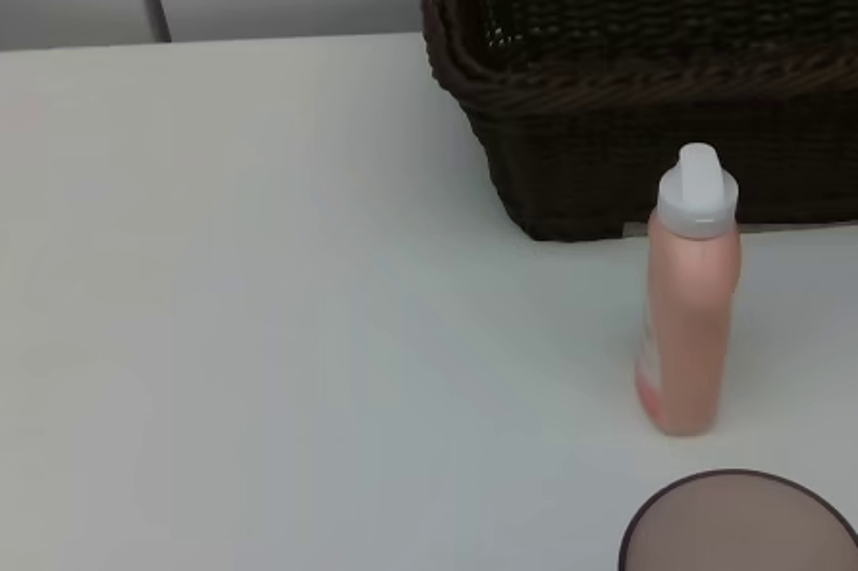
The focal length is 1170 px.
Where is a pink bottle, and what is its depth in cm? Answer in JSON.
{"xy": [693, 232], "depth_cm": 40.7}
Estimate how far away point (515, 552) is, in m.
0.436
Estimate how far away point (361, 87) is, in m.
0.622
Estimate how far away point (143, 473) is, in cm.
45.7
